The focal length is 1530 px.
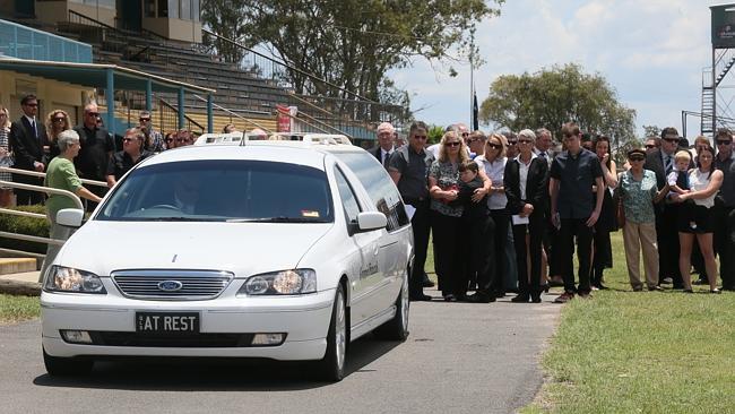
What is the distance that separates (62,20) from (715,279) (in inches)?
1273

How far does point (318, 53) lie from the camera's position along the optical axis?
71688 millimetres

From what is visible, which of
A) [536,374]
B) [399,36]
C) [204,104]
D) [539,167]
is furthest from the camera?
[399,36]

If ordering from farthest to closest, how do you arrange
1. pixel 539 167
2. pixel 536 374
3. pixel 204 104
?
1. pixel 204 104
2. pixel 539 167
3. pixel 536 374

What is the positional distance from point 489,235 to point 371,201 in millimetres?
4997

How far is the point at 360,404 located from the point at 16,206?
11764 millimetres

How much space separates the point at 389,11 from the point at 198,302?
197 ft

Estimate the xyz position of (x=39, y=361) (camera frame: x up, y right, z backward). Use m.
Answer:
(-1.15, -2.46, -11.46)

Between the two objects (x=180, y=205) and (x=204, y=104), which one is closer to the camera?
(x=180, y=205)

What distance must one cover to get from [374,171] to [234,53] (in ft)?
192

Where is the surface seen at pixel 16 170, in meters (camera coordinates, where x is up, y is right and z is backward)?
(0.44, -4.21, -18.39)

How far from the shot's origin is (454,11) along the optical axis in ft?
232

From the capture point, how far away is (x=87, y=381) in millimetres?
10477

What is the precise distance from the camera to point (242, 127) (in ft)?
159

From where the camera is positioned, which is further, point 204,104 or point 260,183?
point 204,104

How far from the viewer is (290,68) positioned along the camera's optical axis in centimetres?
6394

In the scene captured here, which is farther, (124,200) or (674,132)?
(674,132)

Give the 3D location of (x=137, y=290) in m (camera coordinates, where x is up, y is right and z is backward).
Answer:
(-0.55, -1.52, -10.09)

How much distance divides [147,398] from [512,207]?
8639mm

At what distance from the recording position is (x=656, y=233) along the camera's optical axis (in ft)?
65.5

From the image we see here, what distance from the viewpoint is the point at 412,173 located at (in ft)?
57.9

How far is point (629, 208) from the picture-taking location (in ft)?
63.8

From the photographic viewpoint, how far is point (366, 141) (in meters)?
60.4
